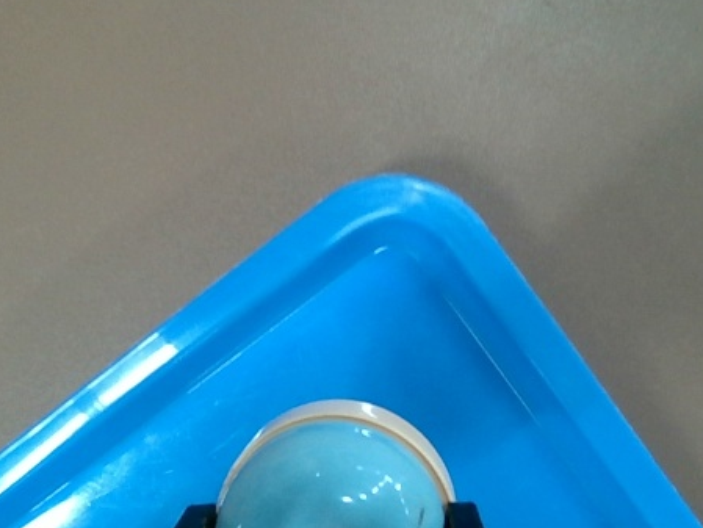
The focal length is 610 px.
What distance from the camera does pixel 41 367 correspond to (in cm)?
24.5

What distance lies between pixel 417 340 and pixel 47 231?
0.151m

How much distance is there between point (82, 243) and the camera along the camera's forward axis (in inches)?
9.49

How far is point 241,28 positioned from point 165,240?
85 millimetres

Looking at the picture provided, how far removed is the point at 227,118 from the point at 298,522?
159 millimetres

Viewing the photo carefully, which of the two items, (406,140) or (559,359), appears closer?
(559,359)

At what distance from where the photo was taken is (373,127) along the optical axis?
0.232 m

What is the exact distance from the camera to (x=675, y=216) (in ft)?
0.739

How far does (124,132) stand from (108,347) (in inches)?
3.31

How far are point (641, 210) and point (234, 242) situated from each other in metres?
0.155

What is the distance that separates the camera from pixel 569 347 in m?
0.200

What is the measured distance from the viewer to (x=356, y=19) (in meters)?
0.230

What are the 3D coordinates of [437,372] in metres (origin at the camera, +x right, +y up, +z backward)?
(0.033, -0.042, -0.231)

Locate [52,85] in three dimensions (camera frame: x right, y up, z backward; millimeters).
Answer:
(-114, 68, -239)

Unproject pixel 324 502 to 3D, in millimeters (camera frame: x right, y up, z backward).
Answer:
(-6, -51, -127)

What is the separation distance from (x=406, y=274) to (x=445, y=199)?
0.133 feet

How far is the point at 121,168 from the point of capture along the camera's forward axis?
23.9 centimetres

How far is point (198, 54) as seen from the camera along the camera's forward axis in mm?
235

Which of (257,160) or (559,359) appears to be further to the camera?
(257,160)

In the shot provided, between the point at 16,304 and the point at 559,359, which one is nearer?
the point at 559,359

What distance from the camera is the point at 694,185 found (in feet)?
0.736
